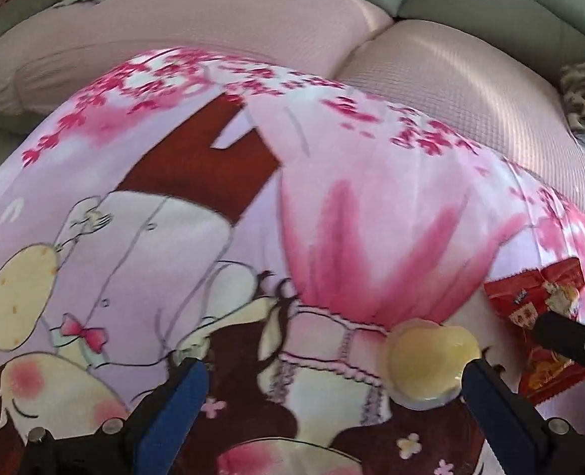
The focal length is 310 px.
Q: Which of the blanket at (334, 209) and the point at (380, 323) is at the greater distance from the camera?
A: blanket at (334, 209)
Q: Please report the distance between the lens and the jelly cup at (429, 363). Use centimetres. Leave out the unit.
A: 10.8
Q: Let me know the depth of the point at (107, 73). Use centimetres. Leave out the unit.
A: 23.2
